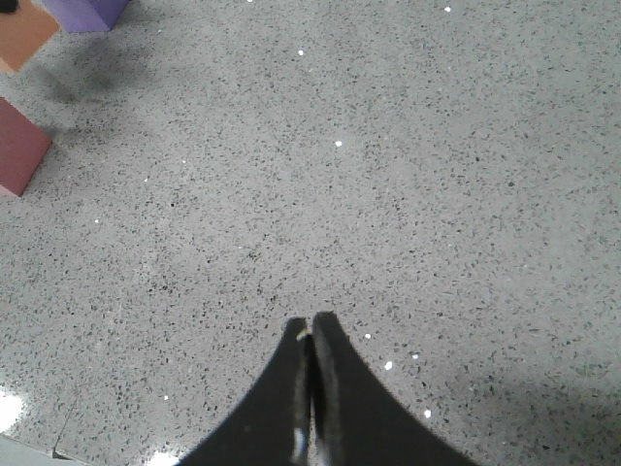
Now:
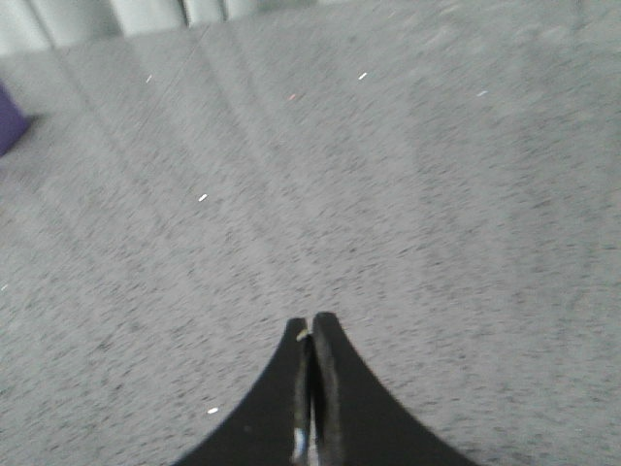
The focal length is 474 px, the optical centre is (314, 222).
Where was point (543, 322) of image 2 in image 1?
out of view
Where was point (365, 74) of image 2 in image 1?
out of view
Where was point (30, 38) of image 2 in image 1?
out of view
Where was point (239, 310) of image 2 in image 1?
[377, 240]
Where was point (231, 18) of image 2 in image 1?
out of view
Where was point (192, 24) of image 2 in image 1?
out of view
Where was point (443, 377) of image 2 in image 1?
[604, 341]
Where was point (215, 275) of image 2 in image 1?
[349, 198]
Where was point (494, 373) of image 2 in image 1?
out of view
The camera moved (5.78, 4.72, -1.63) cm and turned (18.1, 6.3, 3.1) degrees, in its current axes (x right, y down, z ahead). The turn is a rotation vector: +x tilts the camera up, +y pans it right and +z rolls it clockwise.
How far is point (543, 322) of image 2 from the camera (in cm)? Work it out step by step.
In image 1: out of view, so can't triangulate
Depth ≈ 24.7 cm
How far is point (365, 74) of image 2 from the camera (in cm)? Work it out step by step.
In image 1: out of view, so can't triangulate
Depth ≈ 47.7 cm
